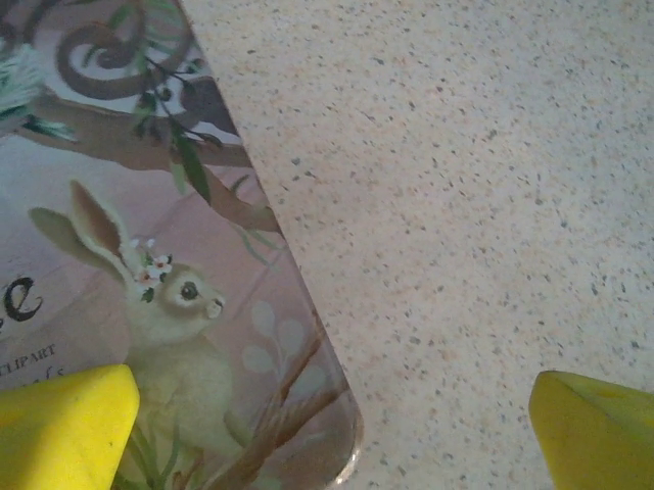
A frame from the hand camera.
Hey, which is nearer the camera, the tin located at (153, 204) or point (446, 217)?
[1] point (446, 217)
[2] the tin located at (153, 204)
[2] the tin located at (153, 204)
Hey, which is nearer the camera, point (169, 382) or point (370, 37)?
[1] point (370, 37)
[2] point (169, 382)
[2] point (169, 382)
Hey, which is nearer the camera, point (95, 460) or point (229, 52)?
[1] point (229, 52)
[2] point (95, 460)
[2] point (95, 460)
Along the viewing direction, how far away is point (14, 278)?
[1] 9.6 cm
[2] 1.4 cm
[3] 5.0 cm
[4] 2.6 cm
[1] 9.6 cm
Point (119, 360) closer than 22 cm to the lens?
[1] No
[2] Yes
[2] Yes
What's the 3D distance point (446, 217) to the tin located at (153, 204)?
[1] 8.3 cm
[2] 14.5 cm
[2] 14.5 cm
Can you estimate how far point (119, 360) is from point (169, 382)?
1.3 cm
